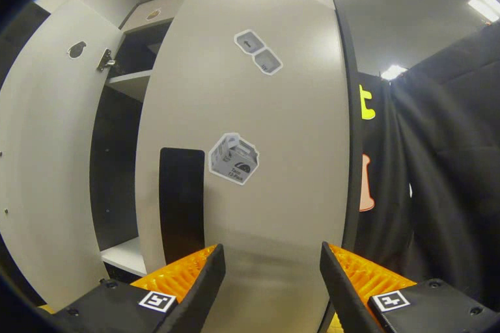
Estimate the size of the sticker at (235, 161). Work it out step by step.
True size ≈ 6.0 cm
Edge pixels: (214, 145), (252, 174)
Size in the image = √((252 - 214)² + (174 - 145)²) = 48 px
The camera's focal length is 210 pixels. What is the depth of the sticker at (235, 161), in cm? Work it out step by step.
Depth = focal length × true size / size in the image = 210 × 6.0 / 48 = 26.2 cm
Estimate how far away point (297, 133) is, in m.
0.262
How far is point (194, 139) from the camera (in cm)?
24.6
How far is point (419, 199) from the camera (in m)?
0.883
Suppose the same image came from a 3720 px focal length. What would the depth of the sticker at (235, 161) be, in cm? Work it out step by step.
Depth = focal length × true size / size in the image = 3720 × 6.0 / 48 = 465.0 cm
